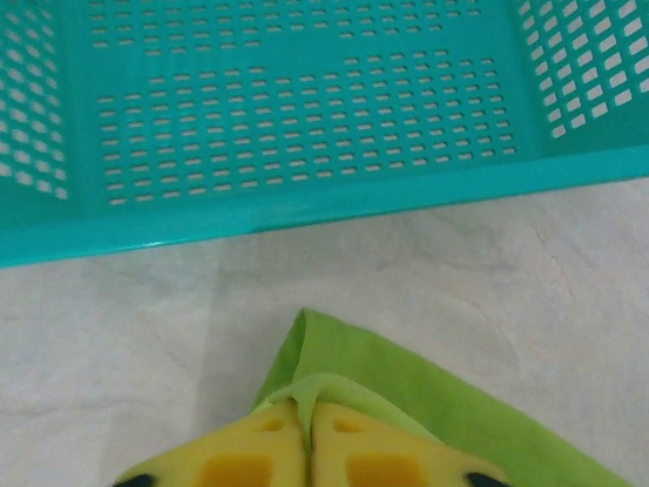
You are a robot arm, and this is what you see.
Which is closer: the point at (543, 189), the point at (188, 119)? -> point at (543, 189)
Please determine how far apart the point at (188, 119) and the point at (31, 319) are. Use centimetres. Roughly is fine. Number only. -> 14
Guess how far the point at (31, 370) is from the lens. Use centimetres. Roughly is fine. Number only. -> 24
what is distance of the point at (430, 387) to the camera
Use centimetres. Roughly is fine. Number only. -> 25
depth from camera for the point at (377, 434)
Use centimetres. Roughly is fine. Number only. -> 7
